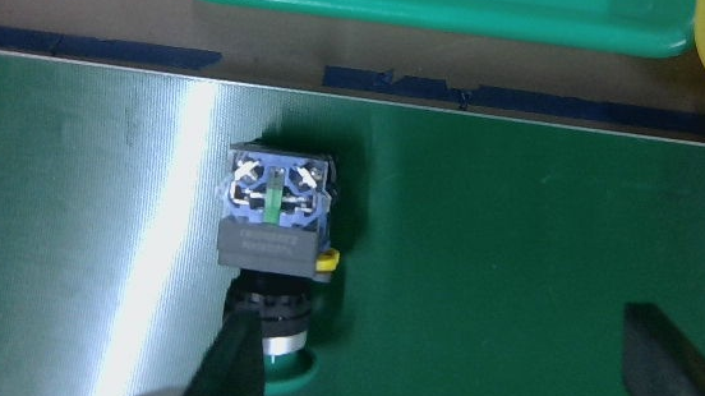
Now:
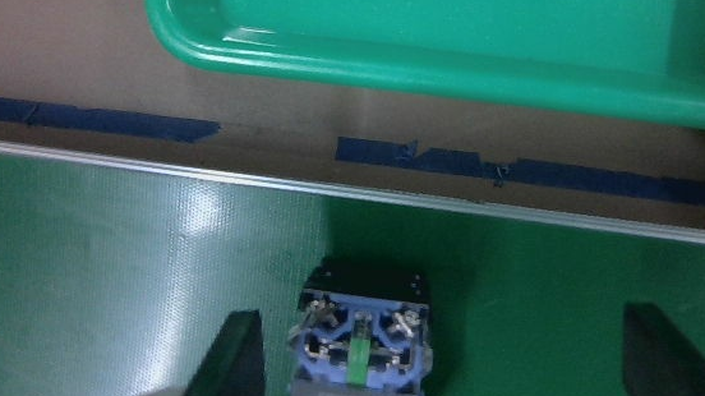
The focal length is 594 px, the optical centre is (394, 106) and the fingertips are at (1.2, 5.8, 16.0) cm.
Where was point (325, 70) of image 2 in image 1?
[313, 3]
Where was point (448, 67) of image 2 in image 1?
[420, 2]
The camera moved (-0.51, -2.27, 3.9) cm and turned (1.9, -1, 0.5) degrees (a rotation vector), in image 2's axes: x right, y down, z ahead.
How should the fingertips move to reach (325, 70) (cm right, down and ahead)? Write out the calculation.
In image 1: (313, 3)
Lens distortion: small
Corrected for the turn = (313, 3) rotated by (-1.9, 1, -0.5) degrees = (323, 24)
Disparity in y = 24 − 70 = -46 px
Pixels from centre = 24 − 106 = -82 px
Depth = (focal length × move down − pixels from centre × move ahead) / disparity = (594 × (-2.27) − (-82) × 3.9) / (-46) = (-1348.38 − (-319.8)) / (-46) = -1028.58 / (-46) = 22.4 cm
Right of the camera = (x − centre x) × depth / focal length = (325 − 394) × 22.4 / 594 = -2.6 cm
Down from the camera = (y − centre y) × depth / focal length = (70 − 106) × 22.4 / 594 = -1.4 cm
Offset = (right, down, depth) − fingertips = (-2.6, -1.4, 22.4) − (1.2, 5.8, 16.0) = (-3.8, -7.2, 6.4) cm
Is that point where the fingertips would close? no
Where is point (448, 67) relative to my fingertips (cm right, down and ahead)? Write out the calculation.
In image 1: (420, 2)
Lens distortion: small
Corrected for the turn = (420, 2) rotated by (-1.9, 1, -0.5) degrees = (429, 22)
Disparity in y = 22 − 67 = -45 px
Pixels from centre = 22 − 106 = -84 px
Depth = (focal length × move down − pixels from centre × move ahead) / disparity = (594 × (-2.27) − (-84) × 3.9) / (-45) = (-1348.38 − (-327.6)) / (-45) = -1020.78 / (-45) = 22.7 cm
Right of the camera = (x − centre x) × depth / focal length = (448 − 394) × 22.7 / 594 = 2.1 cm
Down from the camera = (y − centre y) × depth / focal length = (67 − 106) × 22.7 / 594 = -1.5 cm
Offset = (right, down, depth) − fingertips = (2.1, -1.5, 22.7) − (1.2, 5.8, 16.0) = (0.9, -7.3, 6.7) cm
Is that point where the fingertips would close? no
